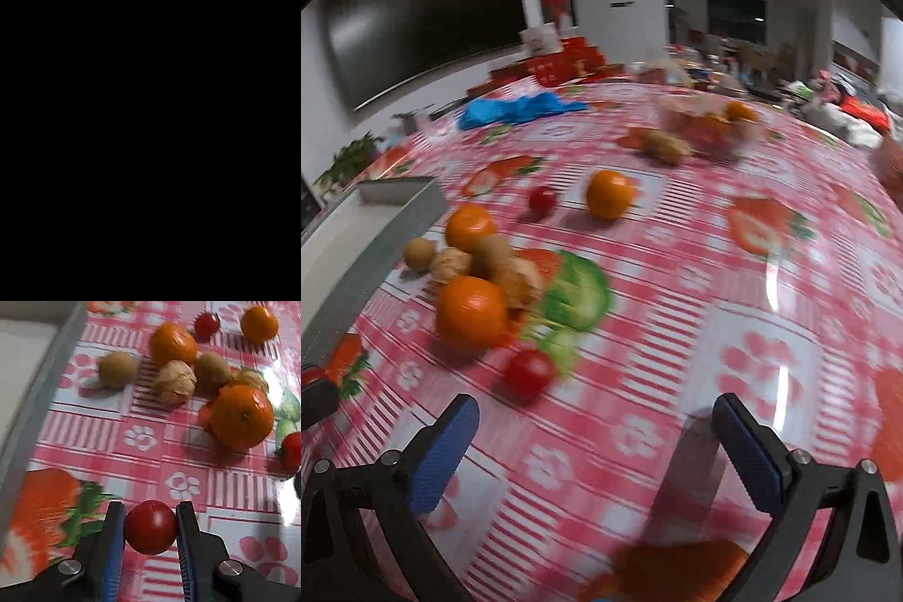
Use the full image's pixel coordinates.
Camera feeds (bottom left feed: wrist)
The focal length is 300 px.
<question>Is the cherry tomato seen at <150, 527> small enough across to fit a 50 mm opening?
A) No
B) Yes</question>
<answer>B</answer>
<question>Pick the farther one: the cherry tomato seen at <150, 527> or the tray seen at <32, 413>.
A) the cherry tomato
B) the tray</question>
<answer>B</answer>
